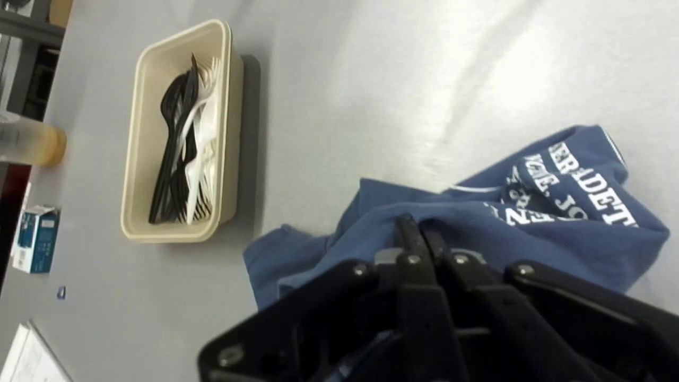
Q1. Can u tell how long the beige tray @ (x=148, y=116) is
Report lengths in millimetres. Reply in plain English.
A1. In the real world, the longest dimension of the beige tray @ (x=148, y=116) is about 221 millimetres.

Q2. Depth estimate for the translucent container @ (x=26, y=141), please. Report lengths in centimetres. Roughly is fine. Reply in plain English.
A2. The translucent container @ (x=26, y=141) appears at a camera distance of 58 centimetres.

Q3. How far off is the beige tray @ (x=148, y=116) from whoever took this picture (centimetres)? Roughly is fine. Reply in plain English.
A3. Seen from the camera, the beige tray @ (x=148, y=116) lies at a depth of 46 centimetres.

